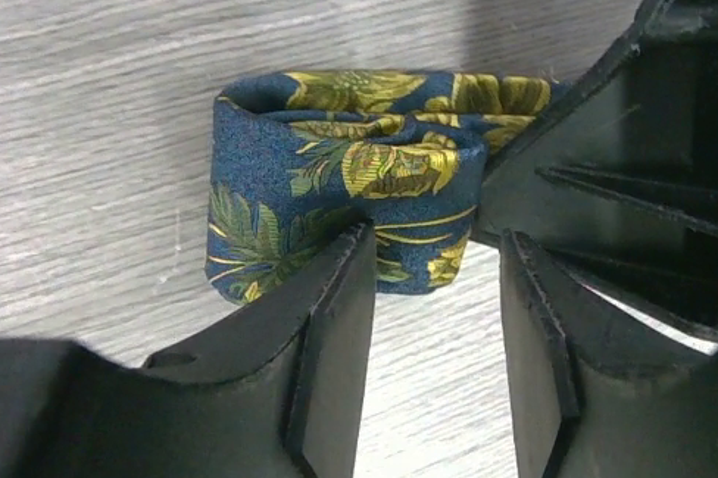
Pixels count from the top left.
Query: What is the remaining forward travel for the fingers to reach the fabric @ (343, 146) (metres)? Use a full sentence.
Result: Along the gripper's pointing direction, the fabric @ (343, 146) lies ahead of the fingertips by 0.010 metres.
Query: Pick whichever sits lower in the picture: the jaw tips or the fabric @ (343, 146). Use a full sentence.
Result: The jaw tips are lower in the picture.
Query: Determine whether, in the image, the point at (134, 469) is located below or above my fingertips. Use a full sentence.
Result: In the image, the point at (134, 469) is below the fingertips.
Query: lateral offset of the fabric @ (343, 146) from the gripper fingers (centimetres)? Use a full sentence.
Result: Taken left-right from the claw, the fabric @ (343, 146) is located 2.0 centimetres to the left.
